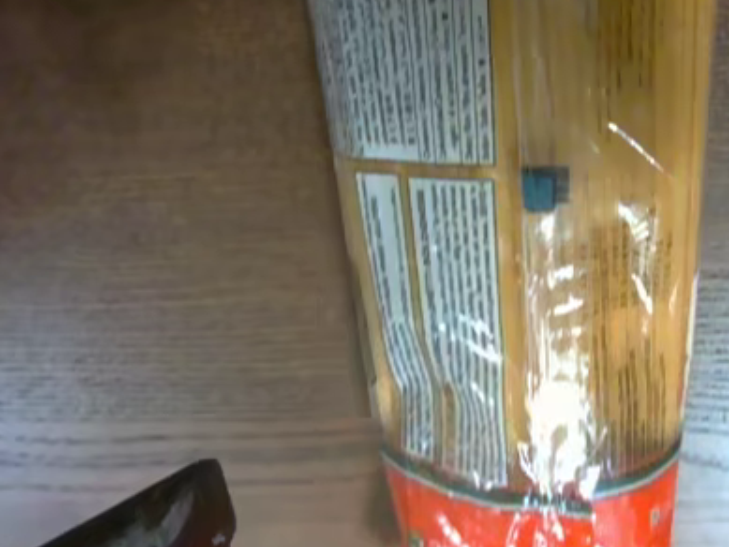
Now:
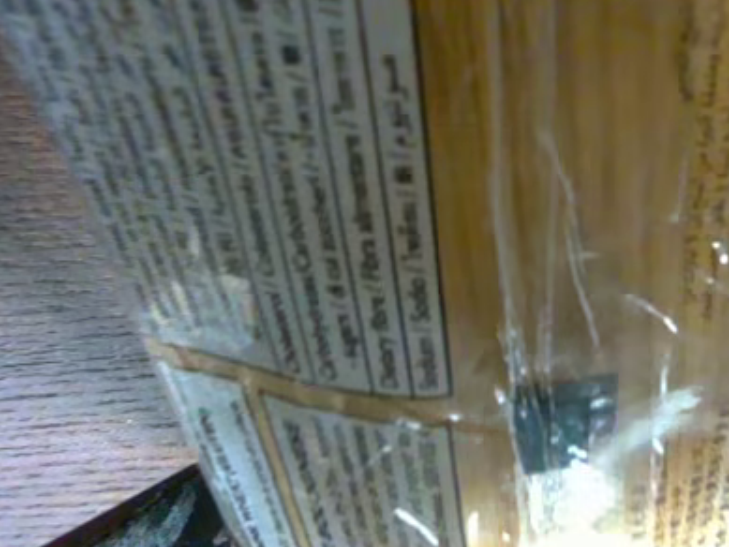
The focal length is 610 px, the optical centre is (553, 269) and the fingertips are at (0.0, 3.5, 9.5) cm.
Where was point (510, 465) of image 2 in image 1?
[519, 207]
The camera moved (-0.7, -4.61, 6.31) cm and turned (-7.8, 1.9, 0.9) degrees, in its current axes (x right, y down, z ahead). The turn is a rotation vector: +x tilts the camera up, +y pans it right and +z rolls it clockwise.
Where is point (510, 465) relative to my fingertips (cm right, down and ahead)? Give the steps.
Same point in image 1: (519, 207)
Lens distortion: small
Corrected for the turn = (519, 207) rotated by (7.8, -1.9, -0.9) degrees = (496, 122)
Disparity in y = 122 − 465 = -343 px
Pixels from centre = 122 − 269 = -147 px
Depth = (focal length × move down − pixels from centre × move ahead) / disparity = (610 × (-4.61) − (-147) × 6.31) / (-343) = (-2812.1 − (-927.57)) / (-343) = -1884.53 / (-343) = 5.5 cm
Right of the camera = (x − centre x) × depth / focal length = (510 − 553) × 5.5 / 610 = -0.4 cm
Down from the camera = (y − centre y) × depth / focal length = (465 − 269) × 5.5 / 610 = 1.8 cm
From the fingertips = (right, down, depth) − fingertips = (-0.4, 1.8, 5.5) − (0.0, 3.5, 9.5) = (-0.4, -1.7, -4.0) cm
Is that point where the fingertips would close? no
